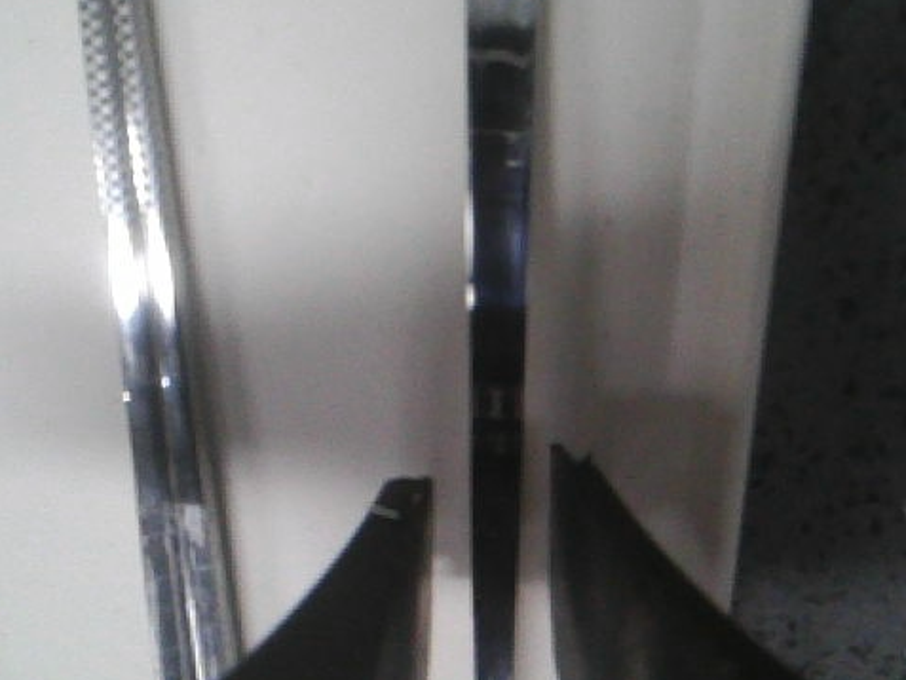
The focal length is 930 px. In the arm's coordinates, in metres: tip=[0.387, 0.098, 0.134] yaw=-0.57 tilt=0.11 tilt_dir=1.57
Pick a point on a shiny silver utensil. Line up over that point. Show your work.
Shiny silver utensil: pixel (177, 506)
Where the gripper would land: (506, 496)
Gap right in the image ~ -0.047 m
Gap up in the image ~ -0.001 m
Image right, in the arm's axes = (cos(yaw), sin(yaw)) = (cos(-0.57), sin(-0.57)) = (0.842, -0.540)
Image up, in the arm's axes = (-sin(yaw), cos(yaw)) = (0.540, 0.842)
Move = gap right * image right + gap up * image up = -0.047 * (0.842, -0.540) + (-0.001) * (0.540, 0.842) = (-0.040, 0.025) m
Goal = tip + move = (0.387, 0.098) + (-0.040, 0.025) = (0.347, 0.123) m
Length of the move = sqrt((-0.040)**2 + 0.025**2) = 0.047 m
Already lined up (within 0.02 m)? 0.047 >= 0.02, so no
